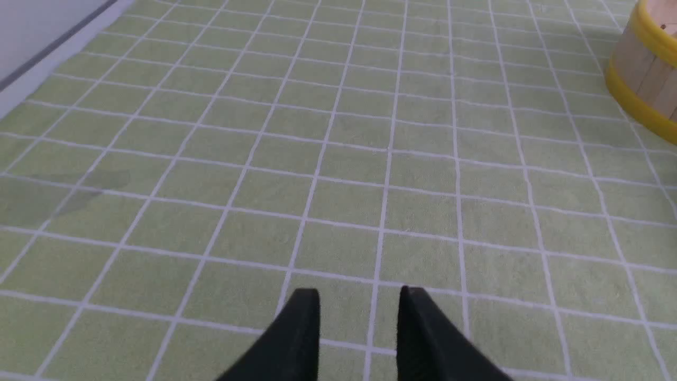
**Tell me if the spot at pixel (61, 277) is nearer to the camera than 60 cm.**
yes

**Can you tell how far the spot at pixel (628, 190) is from the camera?**
32.7 cm

**The spot at pixel (643, 276) is it farther from camera than the spot at pixel (200, 112)?**
no

**Which one is closer up, the spot at pixel (414, 205) or the spot at pixel (573, 64)?**
the spot at pixel (414, 205)

**Distance from camera to the spot at pixel (58, 135): does it exceed 60 cm?**
no

**So how far is the spot at pixel (200, 112) from the spot at pixel (414, 205)?**
17.6 cm

